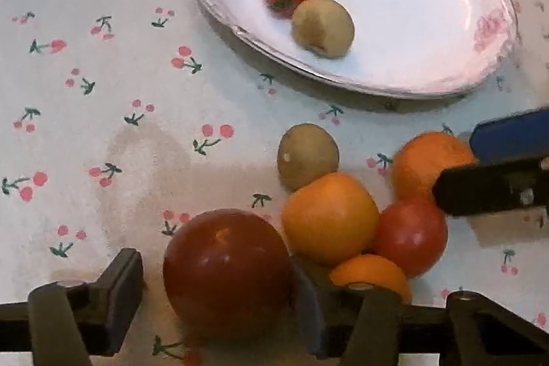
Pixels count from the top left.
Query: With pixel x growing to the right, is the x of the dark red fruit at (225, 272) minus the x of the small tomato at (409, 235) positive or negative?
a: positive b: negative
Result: b
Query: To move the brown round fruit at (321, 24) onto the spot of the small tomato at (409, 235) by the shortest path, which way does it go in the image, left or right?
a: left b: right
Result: b
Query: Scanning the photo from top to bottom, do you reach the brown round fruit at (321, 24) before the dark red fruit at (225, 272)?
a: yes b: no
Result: a
